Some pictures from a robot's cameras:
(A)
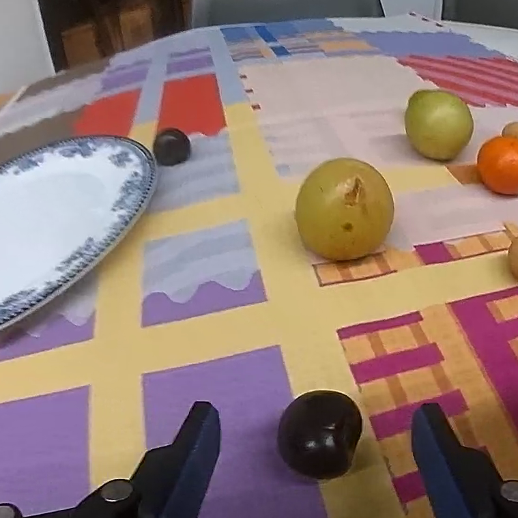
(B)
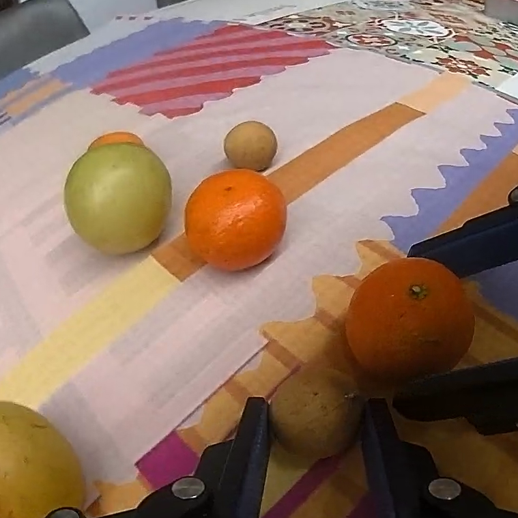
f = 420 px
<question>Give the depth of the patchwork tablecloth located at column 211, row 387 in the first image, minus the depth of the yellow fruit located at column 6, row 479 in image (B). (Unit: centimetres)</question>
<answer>8.8 centimeters</answer>
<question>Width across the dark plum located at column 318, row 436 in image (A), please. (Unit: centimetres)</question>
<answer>2.7 centimeters</answer>
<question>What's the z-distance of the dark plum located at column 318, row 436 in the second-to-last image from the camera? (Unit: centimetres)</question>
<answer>12.6 centimeters</answer>
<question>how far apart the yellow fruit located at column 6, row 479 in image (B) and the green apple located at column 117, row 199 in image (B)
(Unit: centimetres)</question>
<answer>11.0 centimeters</answer>
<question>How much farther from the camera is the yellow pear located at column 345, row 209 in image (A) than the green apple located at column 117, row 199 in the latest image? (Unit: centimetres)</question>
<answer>3.1 centimeters</answer>
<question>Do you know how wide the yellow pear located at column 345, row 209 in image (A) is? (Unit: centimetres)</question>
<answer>4.6 centimeters</answer>
